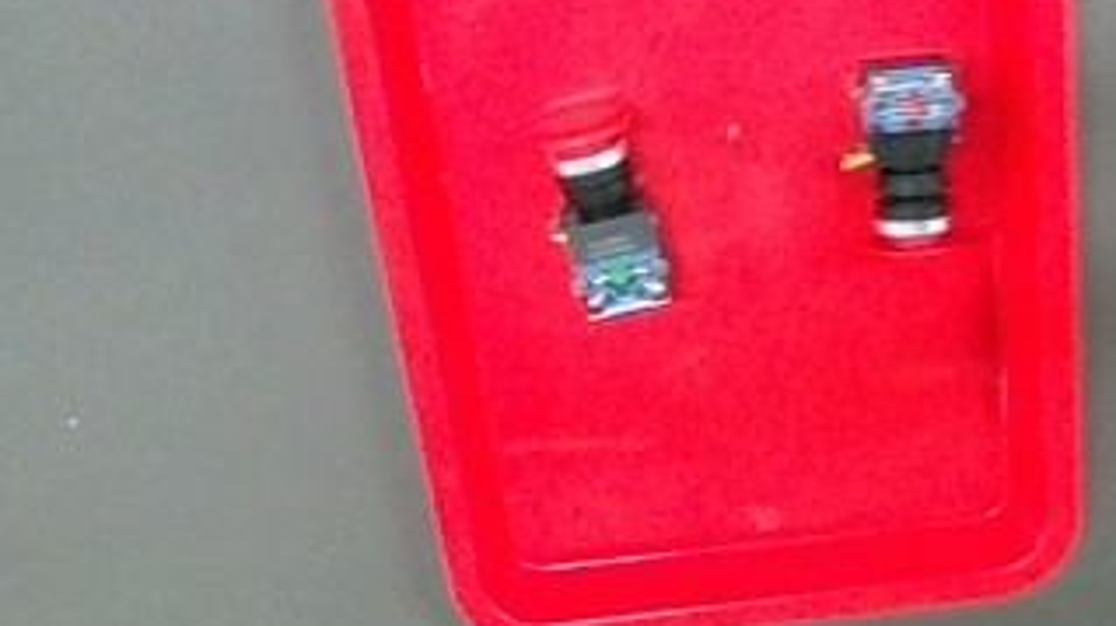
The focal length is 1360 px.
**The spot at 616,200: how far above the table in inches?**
0.7in

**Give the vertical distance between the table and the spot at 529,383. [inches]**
0.0in

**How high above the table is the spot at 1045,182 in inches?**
1.0in

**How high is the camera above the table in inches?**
20.6in

